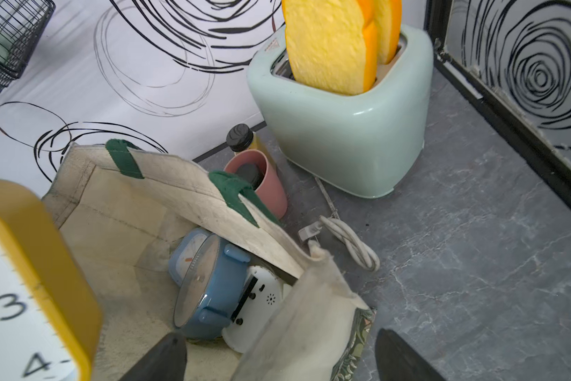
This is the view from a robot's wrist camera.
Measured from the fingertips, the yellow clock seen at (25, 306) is 10 cm away.
